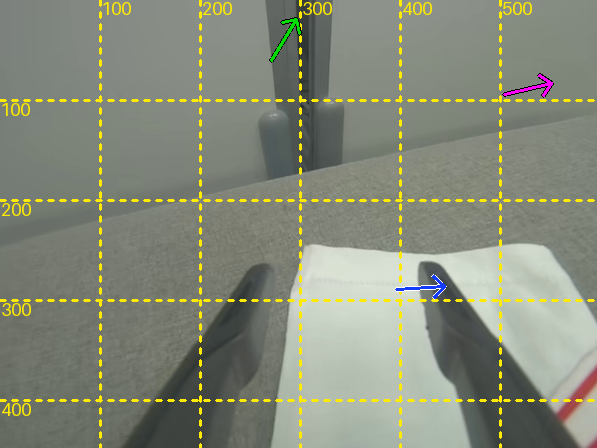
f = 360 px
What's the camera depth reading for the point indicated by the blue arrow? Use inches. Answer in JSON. {"result_in": 3.4}
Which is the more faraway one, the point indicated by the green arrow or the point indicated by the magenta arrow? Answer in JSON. {"result": "point indicated by the magenta arrow"}
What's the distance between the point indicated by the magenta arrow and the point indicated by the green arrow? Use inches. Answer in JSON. {"result_in": 18.0}
